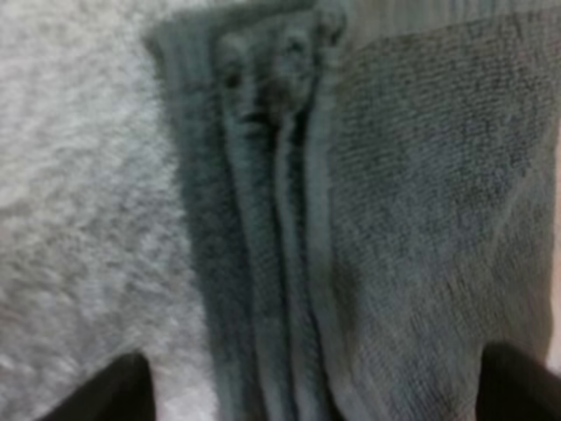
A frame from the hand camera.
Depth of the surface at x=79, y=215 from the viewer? 9.7 cm, roughly.
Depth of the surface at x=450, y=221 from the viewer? 14.5 cm, roughly.
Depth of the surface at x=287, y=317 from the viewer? 11.6 cm, roughly.
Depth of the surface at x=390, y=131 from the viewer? 12.6 cm, roughly.
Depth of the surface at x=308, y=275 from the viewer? 11.7 cm, roughly.
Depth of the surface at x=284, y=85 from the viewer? 10.1 cm, roughly.
